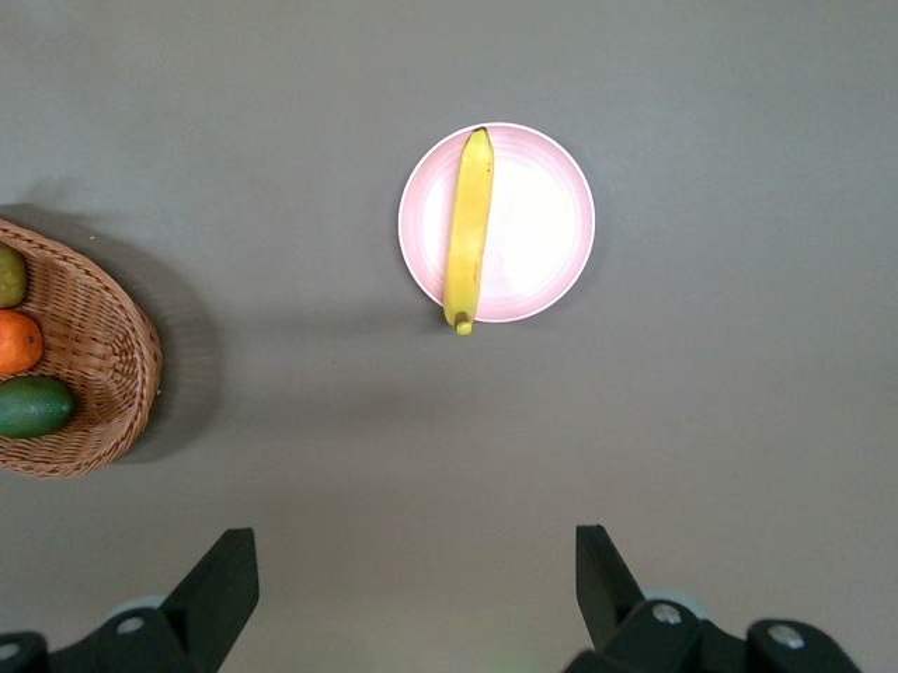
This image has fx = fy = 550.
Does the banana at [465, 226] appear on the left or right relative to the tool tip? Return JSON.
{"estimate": "right"}
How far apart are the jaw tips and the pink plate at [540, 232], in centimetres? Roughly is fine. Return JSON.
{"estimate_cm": 44}
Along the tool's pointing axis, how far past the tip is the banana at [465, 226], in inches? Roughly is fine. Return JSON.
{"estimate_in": 15}
